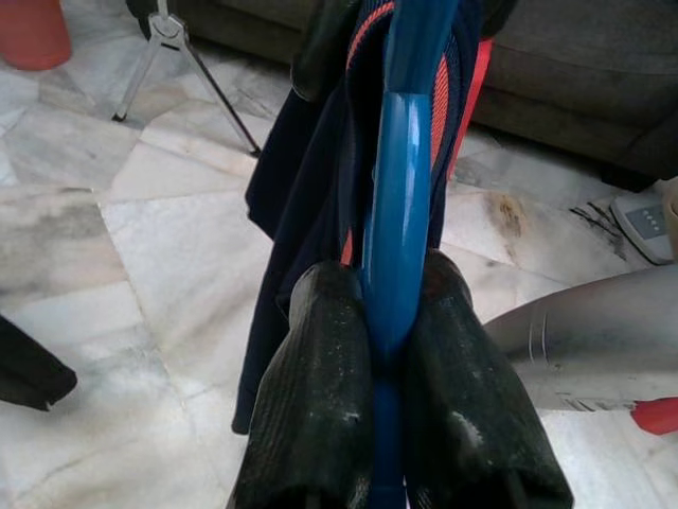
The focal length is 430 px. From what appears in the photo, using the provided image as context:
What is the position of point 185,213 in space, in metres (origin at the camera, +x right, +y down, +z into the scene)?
(-0.388, -0.099, 1.065)

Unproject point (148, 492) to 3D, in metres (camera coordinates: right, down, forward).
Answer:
(-0.327, 0.403, 0.722)

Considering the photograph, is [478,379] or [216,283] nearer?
[478,379]

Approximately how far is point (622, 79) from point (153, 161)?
1.199m

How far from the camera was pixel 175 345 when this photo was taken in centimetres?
87.3

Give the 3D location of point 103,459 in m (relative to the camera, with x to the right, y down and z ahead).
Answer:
(-0.416, 0.358, 0.744)

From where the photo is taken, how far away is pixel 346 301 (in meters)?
0.072

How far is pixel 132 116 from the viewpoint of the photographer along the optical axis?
1253 millimetres

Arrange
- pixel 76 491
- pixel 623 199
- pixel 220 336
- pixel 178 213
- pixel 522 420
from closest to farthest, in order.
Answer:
pixel 522 420 → pixel 76 491 → pixel 220 336 → pixel 178 213 → pixel 623 199

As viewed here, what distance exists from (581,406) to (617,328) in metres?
0.085

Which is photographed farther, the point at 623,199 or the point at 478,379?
the point at 623,199

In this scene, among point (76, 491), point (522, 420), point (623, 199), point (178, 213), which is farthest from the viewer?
point (623, 199)

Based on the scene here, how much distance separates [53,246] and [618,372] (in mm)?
1091

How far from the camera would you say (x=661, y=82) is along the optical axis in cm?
100.3

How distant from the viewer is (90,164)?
112.8 cm

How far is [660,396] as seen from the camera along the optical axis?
0.291 metres

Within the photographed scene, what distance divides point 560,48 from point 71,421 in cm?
129.2

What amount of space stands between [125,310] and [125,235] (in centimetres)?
20.0

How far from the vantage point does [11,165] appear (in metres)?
1.098

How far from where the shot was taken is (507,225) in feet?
3.750

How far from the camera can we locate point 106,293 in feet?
3.026

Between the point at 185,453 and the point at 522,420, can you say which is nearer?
the point at 522,420
